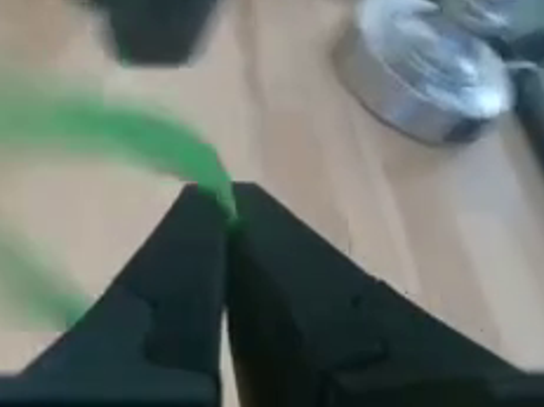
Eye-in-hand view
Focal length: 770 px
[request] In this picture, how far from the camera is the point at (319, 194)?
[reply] approximately 465 mm
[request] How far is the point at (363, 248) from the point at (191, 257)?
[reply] approximately 377 mm
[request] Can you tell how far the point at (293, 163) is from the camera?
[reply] approximately 472 mm
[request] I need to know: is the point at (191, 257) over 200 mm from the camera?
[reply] nope
